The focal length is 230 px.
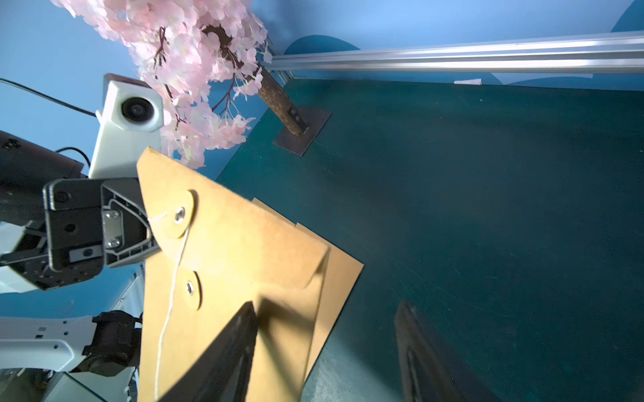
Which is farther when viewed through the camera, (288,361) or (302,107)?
(302,107)

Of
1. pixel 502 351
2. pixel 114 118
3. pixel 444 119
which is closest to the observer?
pixel 114 118

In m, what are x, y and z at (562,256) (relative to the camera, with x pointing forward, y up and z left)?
(0.266, -0.076, -0.283)

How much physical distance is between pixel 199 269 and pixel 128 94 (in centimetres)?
14.4

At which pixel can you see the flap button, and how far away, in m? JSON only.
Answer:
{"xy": [179, 215], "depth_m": 0.127}

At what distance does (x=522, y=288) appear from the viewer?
0.270 meters

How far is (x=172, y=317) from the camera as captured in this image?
147mm

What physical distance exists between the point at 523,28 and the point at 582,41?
7.4 cm

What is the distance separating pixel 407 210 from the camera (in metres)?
0.383

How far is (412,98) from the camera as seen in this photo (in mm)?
501

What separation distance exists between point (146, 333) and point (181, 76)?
0.268 meters

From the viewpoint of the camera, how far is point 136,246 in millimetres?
179

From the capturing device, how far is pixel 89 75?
0.528m

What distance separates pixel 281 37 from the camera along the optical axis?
707 mm

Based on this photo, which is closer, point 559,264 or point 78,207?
point 78,207

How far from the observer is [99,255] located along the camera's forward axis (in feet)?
0.615

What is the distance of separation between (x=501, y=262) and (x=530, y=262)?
0.093 feet

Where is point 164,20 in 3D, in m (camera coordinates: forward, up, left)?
(0.334, 0.231, 0.234)
